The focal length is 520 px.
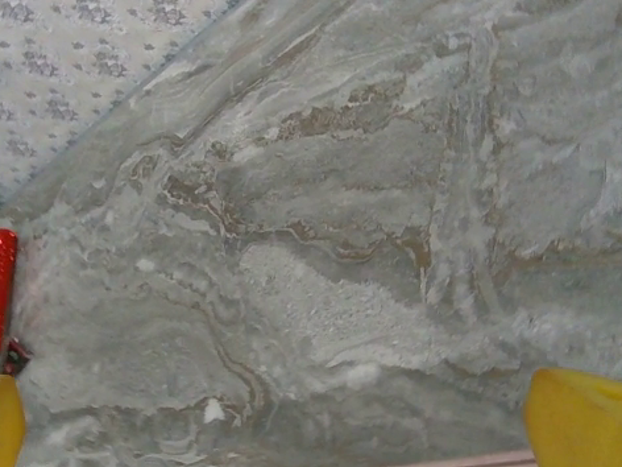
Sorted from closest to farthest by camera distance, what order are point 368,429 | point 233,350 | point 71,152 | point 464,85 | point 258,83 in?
point 368,429
point 464,85
point 233,350
point 258,83
point 71,152

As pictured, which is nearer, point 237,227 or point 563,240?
point 563,240

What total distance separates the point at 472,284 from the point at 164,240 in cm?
31.0

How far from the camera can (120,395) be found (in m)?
0.47

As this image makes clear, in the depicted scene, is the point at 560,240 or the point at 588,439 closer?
the point at 588,439

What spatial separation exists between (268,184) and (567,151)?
228mm

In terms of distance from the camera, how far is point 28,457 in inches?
21.08

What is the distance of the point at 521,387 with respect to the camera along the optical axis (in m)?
0.27

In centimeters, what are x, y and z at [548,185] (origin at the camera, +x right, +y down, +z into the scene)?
(13.2, -2.7, 29.6)

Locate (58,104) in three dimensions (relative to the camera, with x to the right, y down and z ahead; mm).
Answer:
(-353, -180, 684)

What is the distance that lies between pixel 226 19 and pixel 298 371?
40.0 cm

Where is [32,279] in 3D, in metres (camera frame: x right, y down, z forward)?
(-0.371, 0.061, 0.660)

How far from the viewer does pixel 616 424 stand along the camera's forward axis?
76mm

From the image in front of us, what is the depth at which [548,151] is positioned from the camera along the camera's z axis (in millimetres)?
301

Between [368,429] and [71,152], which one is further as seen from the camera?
[71,152]

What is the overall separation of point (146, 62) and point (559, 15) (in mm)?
497

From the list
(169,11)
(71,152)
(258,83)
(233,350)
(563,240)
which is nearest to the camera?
(563,240)

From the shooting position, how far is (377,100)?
15.37 inches

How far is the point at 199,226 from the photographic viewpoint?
0.48 m

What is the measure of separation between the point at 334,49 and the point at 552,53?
0.595ft

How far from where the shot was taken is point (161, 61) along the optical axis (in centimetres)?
64.8

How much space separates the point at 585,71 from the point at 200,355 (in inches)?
13.25

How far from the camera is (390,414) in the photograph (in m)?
0.31
